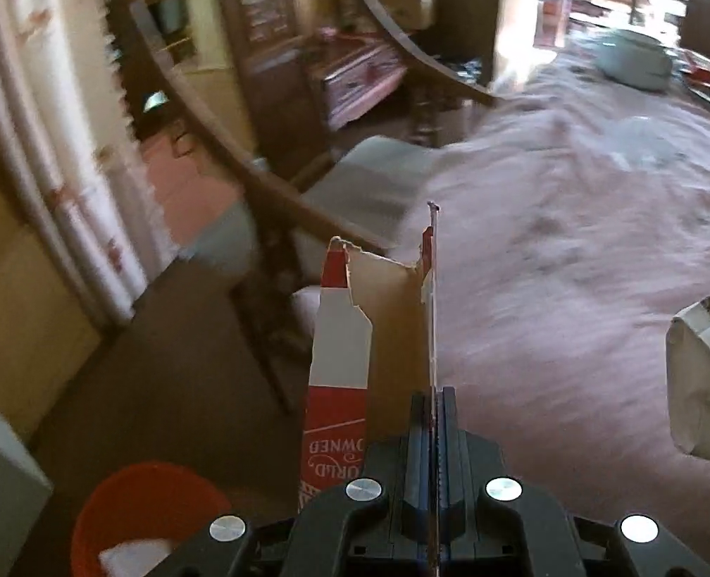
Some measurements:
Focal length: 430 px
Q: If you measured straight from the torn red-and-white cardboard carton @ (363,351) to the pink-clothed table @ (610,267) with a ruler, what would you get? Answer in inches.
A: 8.3
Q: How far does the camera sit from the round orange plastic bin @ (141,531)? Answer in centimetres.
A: 39.1
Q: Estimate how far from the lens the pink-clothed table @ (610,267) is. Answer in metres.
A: 0.250
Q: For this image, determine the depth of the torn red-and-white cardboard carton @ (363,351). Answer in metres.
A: 0.123
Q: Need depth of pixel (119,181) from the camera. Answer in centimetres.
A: 137.3
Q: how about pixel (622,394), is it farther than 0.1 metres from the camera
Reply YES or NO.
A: YES
